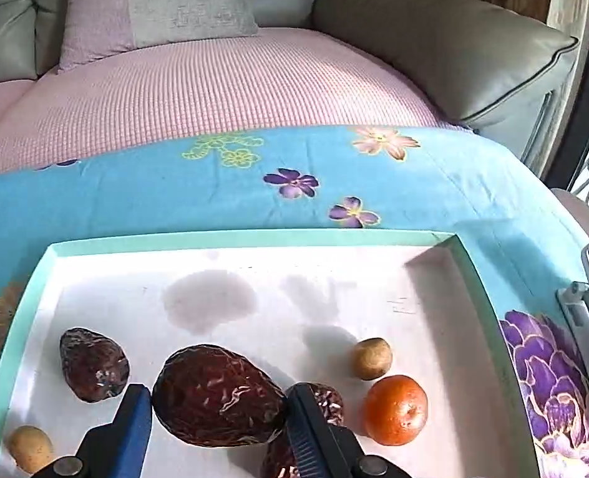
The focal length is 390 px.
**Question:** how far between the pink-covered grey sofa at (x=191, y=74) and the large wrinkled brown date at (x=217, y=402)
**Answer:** 52.7 cm

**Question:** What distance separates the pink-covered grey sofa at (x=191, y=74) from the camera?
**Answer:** 51.9 cm

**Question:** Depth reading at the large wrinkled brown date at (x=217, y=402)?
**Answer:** 9.8 cm

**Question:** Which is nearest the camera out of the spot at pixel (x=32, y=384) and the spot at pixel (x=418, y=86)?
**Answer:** the spot at pixel (x=32, y=384)

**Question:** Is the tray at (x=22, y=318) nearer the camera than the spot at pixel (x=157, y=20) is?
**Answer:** yep

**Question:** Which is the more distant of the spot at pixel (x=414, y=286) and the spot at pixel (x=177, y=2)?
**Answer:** the spot at pixel (x=177, y=2)

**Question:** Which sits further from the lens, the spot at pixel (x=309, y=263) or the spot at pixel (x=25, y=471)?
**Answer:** the spot at pixel (x=309, y=263)

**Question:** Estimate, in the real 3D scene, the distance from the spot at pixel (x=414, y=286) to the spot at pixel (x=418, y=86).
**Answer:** 42.4 cm

